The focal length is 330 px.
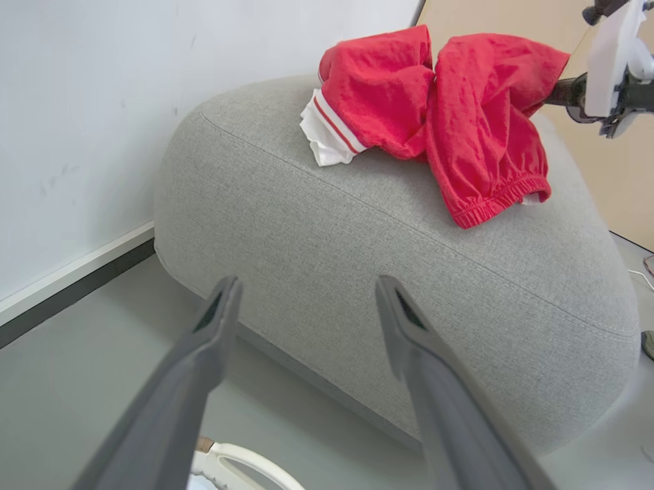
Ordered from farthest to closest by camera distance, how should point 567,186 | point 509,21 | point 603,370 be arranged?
point 509,21
point 567,186
point 603,370

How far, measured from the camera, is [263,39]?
60.3 centimetres

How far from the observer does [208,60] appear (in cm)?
50.8

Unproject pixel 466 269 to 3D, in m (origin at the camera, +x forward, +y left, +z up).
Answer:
(0.305, -0.125, -0.023)

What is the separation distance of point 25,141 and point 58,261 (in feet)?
0.581

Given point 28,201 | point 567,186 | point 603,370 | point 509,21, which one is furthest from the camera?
point 509,21

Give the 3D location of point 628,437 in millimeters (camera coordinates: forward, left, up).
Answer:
(653, -602, -383)

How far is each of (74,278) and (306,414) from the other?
39.5 centimetres

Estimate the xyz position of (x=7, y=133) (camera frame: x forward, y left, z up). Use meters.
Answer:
(0.298, 0.319, 0.113)

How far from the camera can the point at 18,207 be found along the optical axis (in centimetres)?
34.1

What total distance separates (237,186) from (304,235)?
0.291 ft

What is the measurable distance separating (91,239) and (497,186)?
52.6cm

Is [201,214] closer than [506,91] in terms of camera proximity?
No

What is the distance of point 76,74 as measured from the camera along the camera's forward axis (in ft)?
1.104

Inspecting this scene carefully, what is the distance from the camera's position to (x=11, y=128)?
0.982 ft

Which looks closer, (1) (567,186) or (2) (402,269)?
(2) (402,269)

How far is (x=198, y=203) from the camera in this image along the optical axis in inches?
14.32

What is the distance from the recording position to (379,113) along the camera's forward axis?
0.319 metres

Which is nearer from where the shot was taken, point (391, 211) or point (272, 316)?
point (391, 211)

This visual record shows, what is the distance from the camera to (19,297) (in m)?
0.379

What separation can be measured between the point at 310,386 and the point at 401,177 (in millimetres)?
348

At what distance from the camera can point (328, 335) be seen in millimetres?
362

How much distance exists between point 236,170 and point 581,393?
0.385 metres
